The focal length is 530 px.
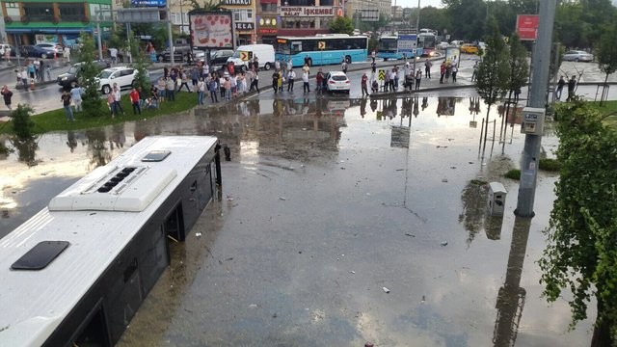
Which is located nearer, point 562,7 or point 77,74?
point 77,74

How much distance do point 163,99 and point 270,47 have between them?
17324 millimetres

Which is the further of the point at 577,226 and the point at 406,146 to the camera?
the point at 406,146

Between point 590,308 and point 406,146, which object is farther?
point 406,146

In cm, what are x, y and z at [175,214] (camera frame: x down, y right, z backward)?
(86, -278, -1101)

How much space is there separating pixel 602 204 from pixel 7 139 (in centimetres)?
2180

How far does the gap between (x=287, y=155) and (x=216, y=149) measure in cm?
452

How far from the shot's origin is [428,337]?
8352 mm

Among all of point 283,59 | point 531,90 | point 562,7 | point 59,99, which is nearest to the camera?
point 531,90

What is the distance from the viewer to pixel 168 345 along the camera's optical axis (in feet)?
26.7

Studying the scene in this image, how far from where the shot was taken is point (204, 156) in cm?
1280

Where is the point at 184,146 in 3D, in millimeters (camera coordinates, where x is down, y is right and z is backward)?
(-682, -3076, -13047)

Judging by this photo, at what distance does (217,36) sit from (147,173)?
26.9 metres

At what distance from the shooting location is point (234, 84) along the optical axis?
3014cm

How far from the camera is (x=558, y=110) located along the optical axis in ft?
25.8

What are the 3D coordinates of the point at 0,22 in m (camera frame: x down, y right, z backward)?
(-17.59, -35.90, -61.25)

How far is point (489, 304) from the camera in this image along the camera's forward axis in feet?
30.6

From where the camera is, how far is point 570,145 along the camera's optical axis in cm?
677

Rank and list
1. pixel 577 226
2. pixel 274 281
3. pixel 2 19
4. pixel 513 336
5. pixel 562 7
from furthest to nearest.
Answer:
pixel 562 7, pixel 2 19, pixel 274 281, pixel 513 336, pixel 577 226

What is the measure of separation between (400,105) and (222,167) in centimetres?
1469

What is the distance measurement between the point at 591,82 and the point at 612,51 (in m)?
12.4

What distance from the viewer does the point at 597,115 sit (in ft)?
23.4

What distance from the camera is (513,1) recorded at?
261 feet
